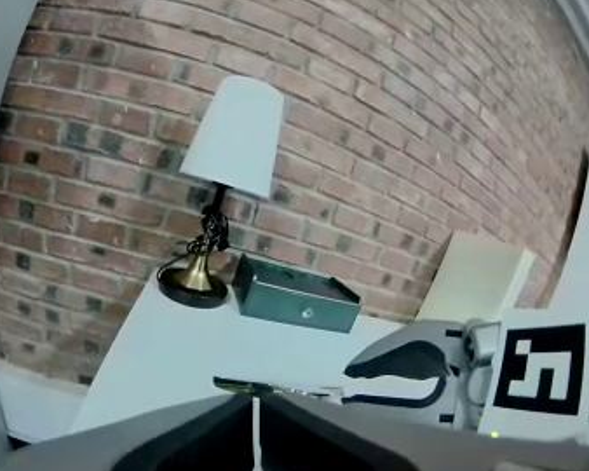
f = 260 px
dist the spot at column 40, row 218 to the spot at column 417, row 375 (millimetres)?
691 mm
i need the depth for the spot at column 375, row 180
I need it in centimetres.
64.4 cm
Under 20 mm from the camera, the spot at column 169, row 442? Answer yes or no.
No
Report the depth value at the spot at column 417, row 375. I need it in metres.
0.226 m
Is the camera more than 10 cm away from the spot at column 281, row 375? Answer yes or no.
Yes
